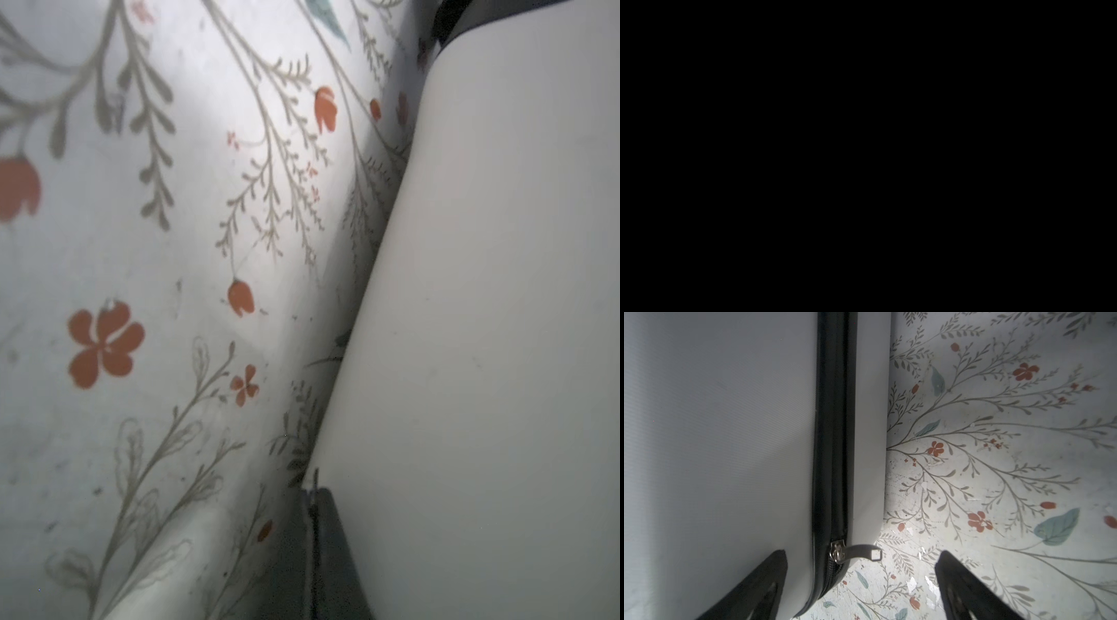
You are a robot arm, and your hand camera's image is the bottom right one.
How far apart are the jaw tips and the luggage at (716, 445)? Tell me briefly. Around 0.085 meters, I'd say.
